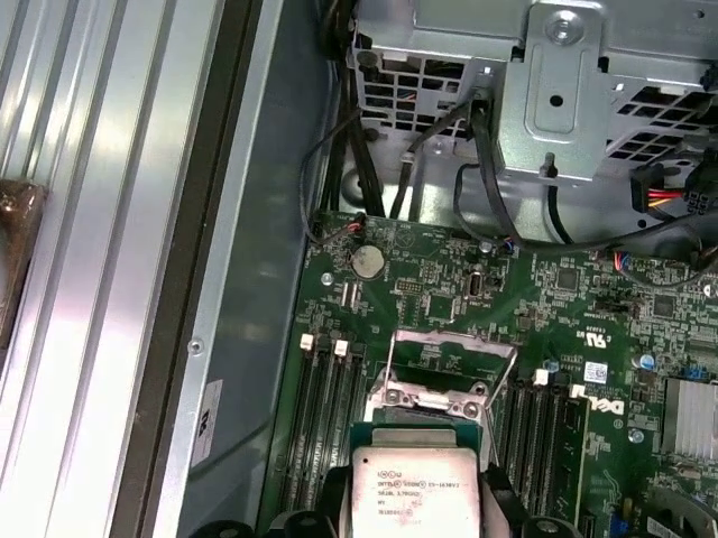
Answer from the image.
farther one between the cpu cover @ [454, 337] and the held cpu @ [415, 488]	The cpu cover.
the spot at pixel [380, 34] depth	204 millimetres.
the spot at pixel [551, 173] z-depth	188 millimetres.
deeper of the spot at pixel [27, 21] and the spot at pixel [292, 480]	The spot at pixel [27, 21].
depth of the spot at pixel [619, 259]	264 millimetres.
